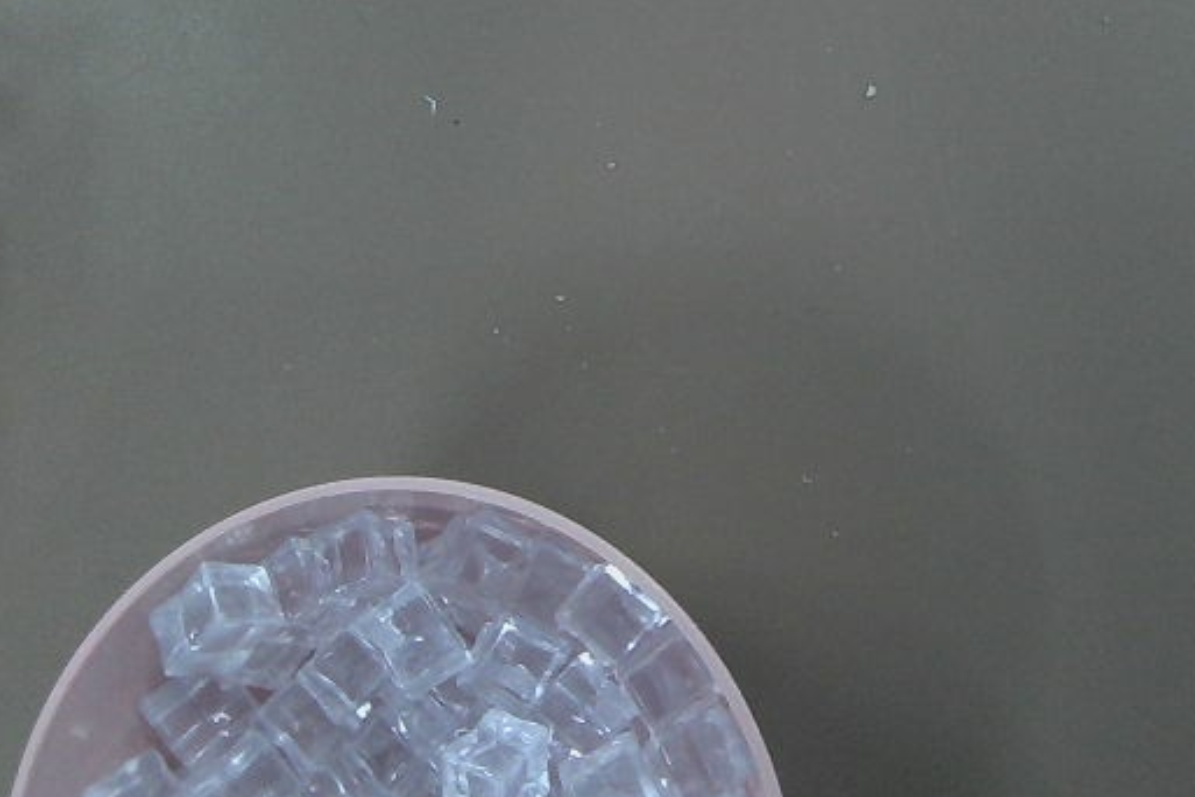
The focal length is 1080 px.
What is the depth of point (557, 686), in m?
0.29
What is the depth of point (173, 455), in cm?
37.9
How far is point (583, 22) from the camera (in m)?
0.38
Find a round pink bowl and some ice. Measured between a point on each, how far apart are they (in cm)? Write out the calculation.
Round pink bowl: at (89, 728), depth ≈ 28.3 cm
Ice: at (199, 716), depth ≈ 29.7 cm
Gap across the image ≈ 2.3 cm
Depth gap = 29.7 − 28.3 = 1.4 cm
Straight-line distance = √(gap across the image² + depth gap²) = √(2.3² + 1.4²) = 2.7 cm
